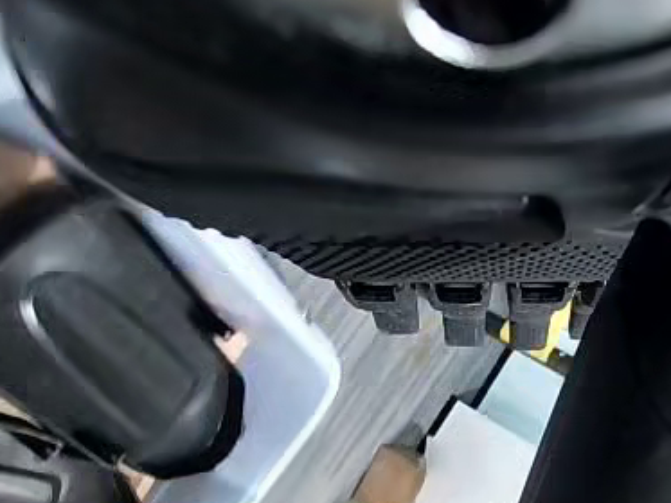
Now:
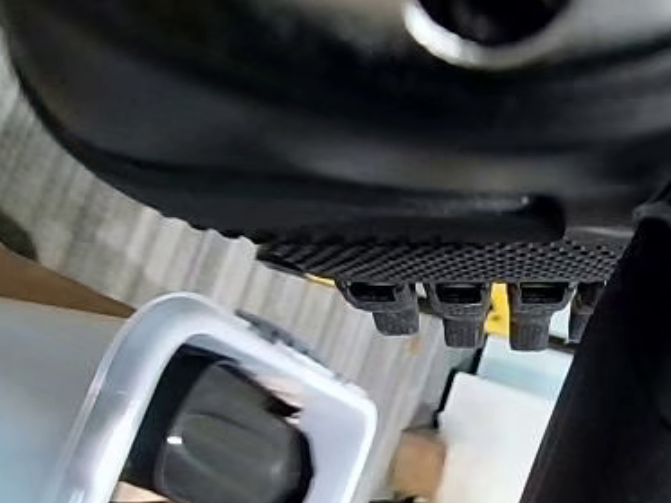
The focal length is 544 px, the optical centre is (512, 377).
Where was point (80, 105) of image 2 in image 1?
on the gripper
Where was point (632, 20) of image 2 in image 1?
on the gripper
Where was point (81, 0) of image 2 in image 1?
on the gripper
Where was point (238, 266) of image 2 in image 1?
hidden
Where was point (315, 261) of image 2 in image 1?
on the gripper
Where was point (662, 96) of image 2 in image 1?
on the gripper
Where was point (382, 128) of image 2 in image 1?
on the gripper
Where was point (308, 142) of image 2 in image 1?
on the gripper
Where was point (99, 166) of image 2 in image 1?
on the gripper
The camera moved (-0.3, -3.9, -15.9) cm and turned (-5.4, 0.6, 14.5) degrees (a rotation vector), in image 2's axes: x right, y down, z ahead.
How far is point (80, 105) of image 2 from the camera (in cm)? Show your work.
Match in image 1: it moves with the camera, so can't triangulate
Depth ≈ 5.1 cm
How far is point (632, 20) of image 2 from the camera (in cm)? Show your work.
Match in image 1: it moves with the camera, so can't triangulate
Depth ≈ 4.0 cm
